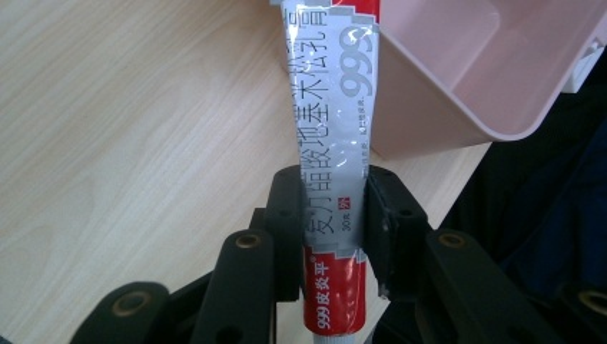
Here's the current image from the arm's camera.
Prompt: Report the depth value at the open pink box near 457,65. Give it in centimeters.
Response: Roughly 30.5cm.

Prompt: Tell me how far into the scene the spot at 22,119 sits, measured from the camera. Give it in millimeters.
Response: Its depth is about 222mm.

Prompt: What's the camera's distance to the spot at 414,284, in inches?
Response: It's 3.1in away.

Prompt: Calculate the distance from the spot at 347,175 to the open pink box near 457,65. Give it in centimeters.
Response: Close to 27.4cm.

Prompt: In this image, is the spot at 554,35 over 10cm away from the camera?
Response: Yes

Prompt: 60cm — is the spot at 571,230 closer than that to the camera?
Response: Yes

